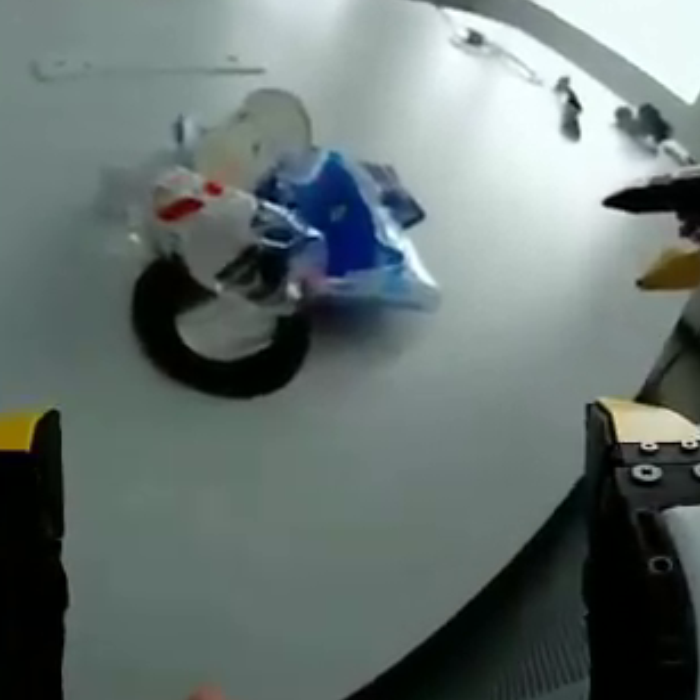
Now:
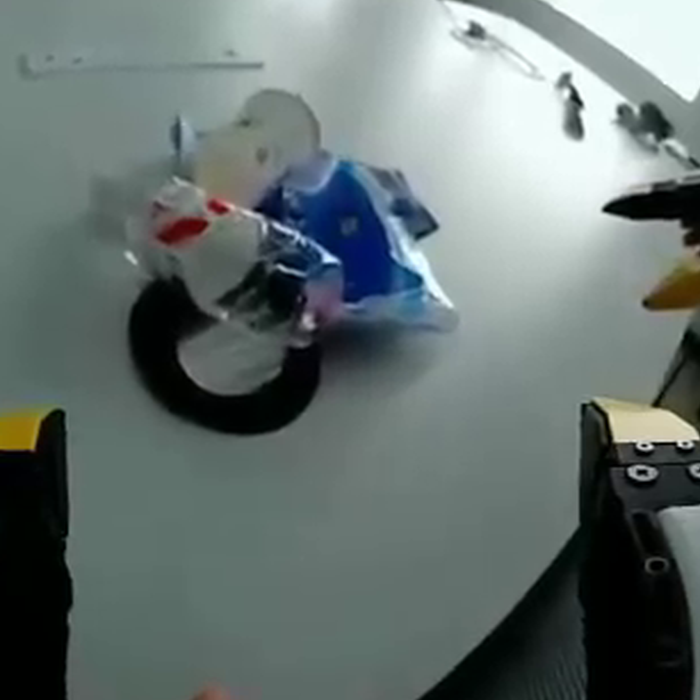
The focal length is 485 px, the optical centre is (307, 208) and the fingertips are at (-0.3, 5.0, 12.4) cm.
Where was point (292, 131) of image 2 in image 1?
[287, 127]
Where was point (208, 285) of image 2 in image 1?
[205, 261]
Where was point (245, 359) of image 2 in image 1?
[238, 328]
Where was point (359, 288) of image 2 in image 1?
[343, 264]
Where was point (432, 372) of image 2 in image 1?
[418, 346]
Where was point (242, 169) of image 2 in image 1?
[238, 160]
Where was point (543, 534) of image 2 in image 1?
[529, 505]
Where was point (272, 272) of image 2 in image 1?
[262, 247]
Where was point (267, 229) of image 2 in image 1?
[257, 206]
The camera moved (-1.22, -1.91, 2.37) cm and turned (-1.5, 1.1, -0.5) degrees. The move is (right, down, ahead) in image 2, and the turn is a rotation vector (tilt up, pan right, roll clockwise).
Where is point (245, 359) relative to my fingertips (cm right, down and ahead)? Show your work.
Match in image 1: (238, 328)
Lens distortion: small
With the camera's turn undone = (238, 328) rotated by (1.5, -1.1, 0.5) degrees = (228, 314)
Parallax in y = 314 - 359 = -45 px
Pixels from centre = 314 - 208 = 106 px
Depth = (focal length * move down - pixels from centre * move ahead) / parallax = (485 * (-1.91) - 106 * 2.37) / (-45) = (-926.35 - 251.22) / (-45) = -1177.57 / (-45) = 26.2 cm
Right of the camera ≈ -3.5 cm
Down from the camera ≈ 8.5 cm
From the fingertips = (right, down, depth) - fingertips = (-3.5, 8.5, 26.2) - (-0.3, 5.0, 12.4) = (-3.2, 3.5, 13.8) cm
If I closed now, would that point be between the fingertips? no
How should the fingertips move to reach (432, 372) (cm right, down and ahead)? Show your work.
Match in image 1: (418, 346)
Lens distortion: too large to triangulate
Depth by eye ≈ 30.5 cm
Right of the camera ≈ 8.4 cm
Down from the camera ≈ 11.0 cm
From the fingertips = (right, down, depth) - fingertips = (8.4, 11.0, 30.5) - (-0.3, 5.0, 12.4) = (8.7, 6.0, 18.1) cm
If I closed now, would that point be between the fingertips? no
